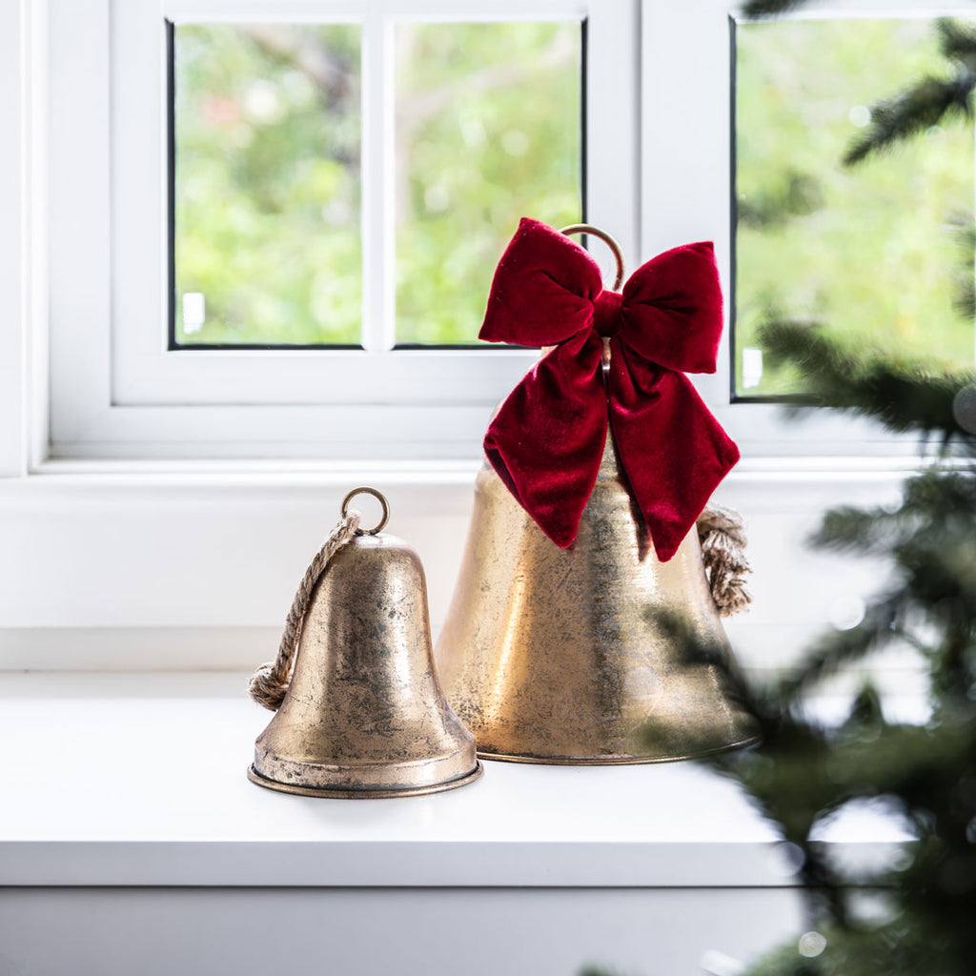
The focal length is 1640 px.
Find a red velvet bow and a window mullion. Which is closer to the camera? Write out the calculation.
Red velvet bow: at (629, 392), depth ≈ 110.3 cm
Window mullion: at (378, 183), depth ≈ 149.9 cm
Compare the depths: 110.3 < 149.9
Closer: red velvet bow
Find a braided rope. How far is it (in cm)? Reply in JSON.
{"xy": [281, 666], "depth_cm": 108.9}
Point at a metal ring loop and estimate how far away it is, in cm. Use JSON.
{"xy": [605, 240], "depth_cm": 113.5}
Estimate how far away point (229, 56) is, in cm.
152.4
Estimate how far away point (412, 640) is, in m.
1.056
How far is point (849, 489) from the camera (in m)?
1.356
